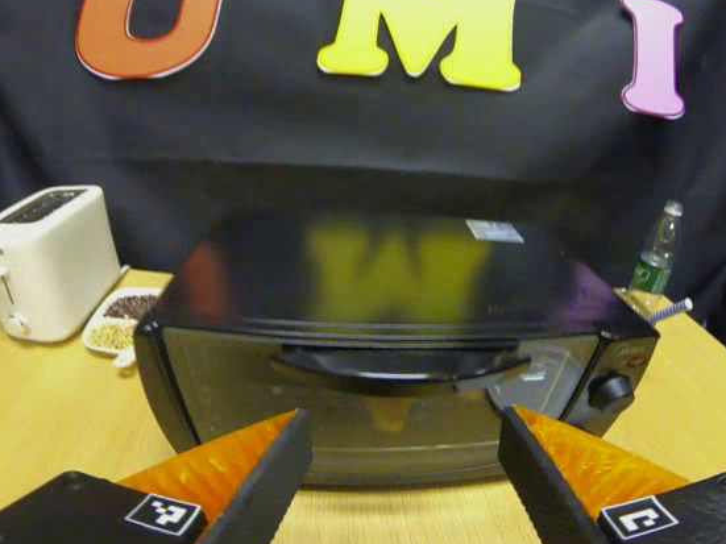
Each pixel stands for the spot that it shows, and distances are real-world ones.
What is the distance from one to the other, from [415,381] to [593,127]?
26.70 inches

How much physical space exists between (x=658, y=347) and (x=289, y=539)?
532 mm

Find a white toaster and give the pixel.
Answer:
(46, 261)

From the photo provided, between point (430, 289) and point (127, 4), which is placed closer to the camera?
point (430, 289)

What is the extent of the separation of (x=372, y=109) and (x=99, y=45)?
19.77 inches

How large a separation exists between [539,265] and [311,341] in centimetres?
19.6

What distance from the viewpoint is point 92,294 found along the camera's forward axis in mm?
496

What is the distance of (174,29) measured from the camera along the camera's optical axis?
1.708ft

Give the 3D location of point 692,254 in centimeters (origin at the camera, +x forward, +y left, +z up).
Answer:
(77.3, -77.2, 3.1)

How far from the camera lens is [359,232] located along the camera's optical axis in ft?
1.184

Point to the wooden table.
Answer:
(13,414)

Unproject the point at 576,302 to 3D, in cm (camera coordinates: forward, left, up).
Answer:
(25.6, -14.2, -2.5)

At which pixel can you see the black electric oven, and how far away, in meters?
[395,283], 0.274 meters

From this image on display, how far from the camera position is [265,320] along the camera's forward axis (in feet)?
0.736

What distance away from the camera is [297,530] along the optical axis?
0.868 ft

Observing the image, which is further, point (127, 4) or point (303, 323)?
point (127, 4)

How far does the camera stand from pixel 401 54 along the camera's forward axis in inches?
22.96

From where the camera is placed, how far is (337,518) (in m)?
0.278

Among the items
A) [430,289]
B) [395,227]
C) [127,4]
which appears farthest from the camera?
[127,4]

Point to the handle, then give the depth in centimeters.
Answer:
(401, 365), 21.0 centimeters

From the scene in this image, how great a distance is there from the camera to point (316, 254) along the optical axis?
311 millimetres
